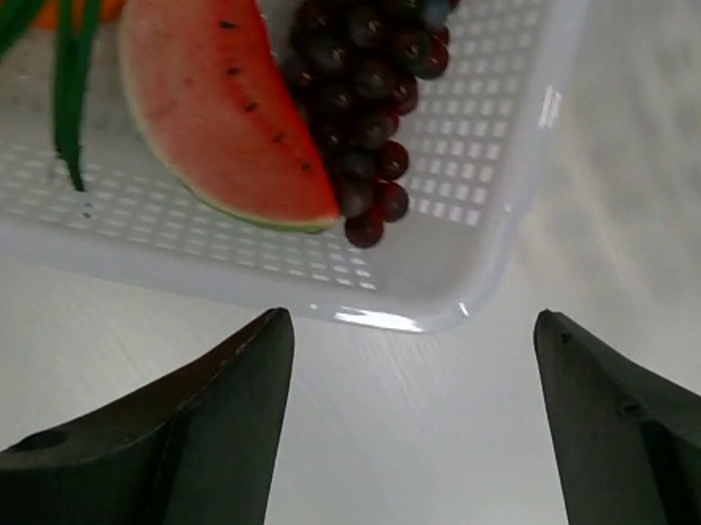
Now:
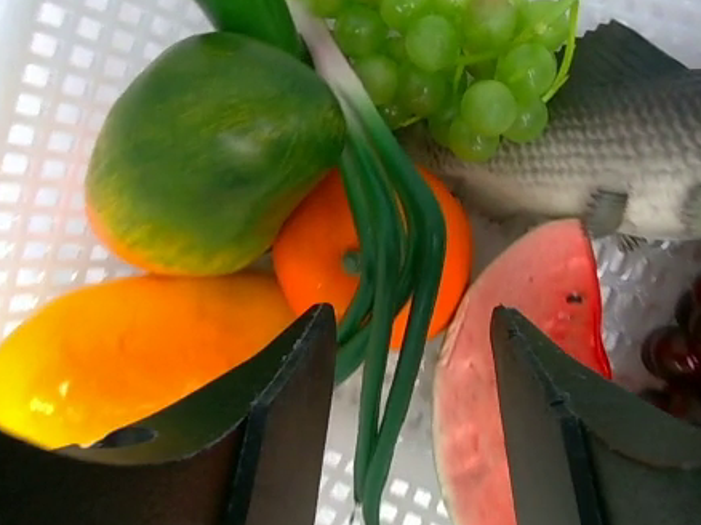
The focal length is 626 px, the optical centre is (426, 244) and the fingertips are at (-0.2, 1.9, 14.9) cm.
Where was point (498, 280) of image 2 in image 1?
out of view
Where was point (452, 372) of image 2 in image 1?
[134, 30]
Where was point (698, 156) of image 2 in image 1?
out of view
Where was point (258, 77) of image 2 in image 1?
out of view
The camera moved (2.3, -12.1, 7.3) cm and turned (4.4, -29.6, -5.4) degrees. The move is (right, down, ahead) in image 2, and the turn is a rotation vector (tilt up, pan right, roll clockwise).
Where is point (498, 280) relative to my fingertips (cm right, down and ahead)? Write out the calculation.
Match in image 1: out of view, so can't triangulate
Estimated depth ≈ 23.0 cm
Right of the camera = (x − centre x) × depth ÷ focal length = (498 − 426) × 23.0 ÷ 626 = 2.6 cm
Down from the camera = (y − centre y) × depth ÷ focal length = (280 − 244) × 23.0 ÷ 626 = 1.3 cm
Offset = (right, down, depth) − fingertips = (2.6, 1.3, 23.0) − (-0.2, 1.9, 14.9) = (2.8, -0.6, 8.1) cm
Between the fingers? no
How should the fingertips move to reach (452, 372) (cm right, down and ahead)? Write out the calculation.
Match in image 1: (134, 30)
Lens distortion: small
Without the rotation = (134, 30) rotated by (-4.4, 29.6, 5.4) degrees = (495, 89)
Shift in y = 89 − 372 = -283 px
Pixels from centre = 89 − 244 = -155 px
Depth = (focal length × move down − pixels from centre × move ahead) ÷ shift = (626 × (-12.1) − (-155) × 7.3) ÷ (-283) = (-7574.6 − (-1131.5)) ÷ (-283) = -6443.1 ÷ (-283) = 22.8 cm
Right of the camera = (x − centre x) × depth ÷ focal length = (452 − 426) × 22.8 ÷ 626 = 0.9 cm
Down from the camera = (y − centre y) × depth ÷ focal length = (372 − 244) × 22.8 ÷ 626 = 4.7 cm
Offset = (right, down, depth) − fingertips = (0.9, 4.7, 22.8) − (-0.2, 1.9, 14.9) = (1.1, 2.8, 7.9) cm
Between the fingers? no
